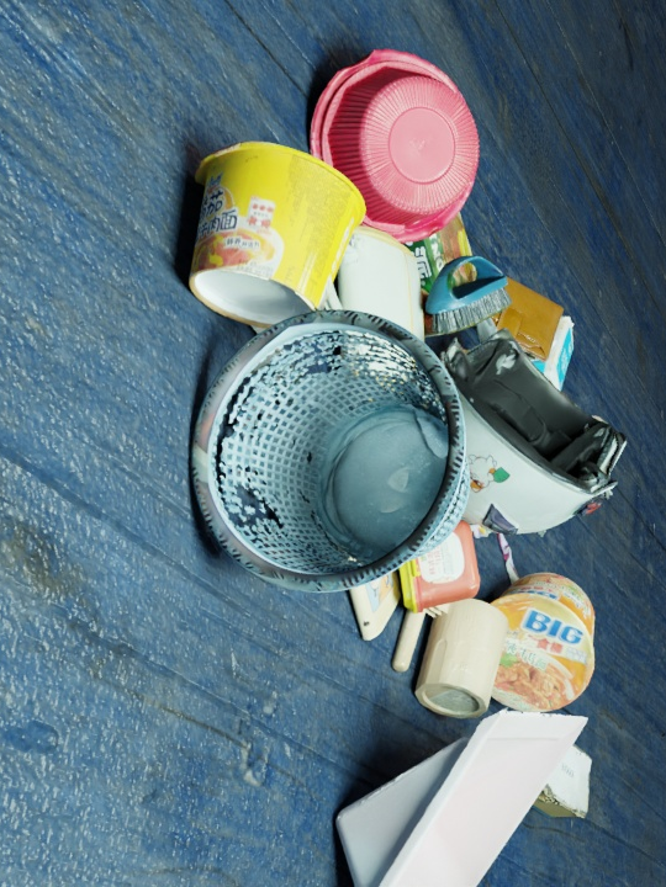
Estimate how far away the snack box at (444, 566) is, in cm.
116.7
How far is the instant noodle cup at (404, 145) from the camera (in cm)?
114.9
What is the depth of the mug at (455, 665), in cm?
121.0
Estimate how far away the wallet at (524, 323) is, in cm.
144.0
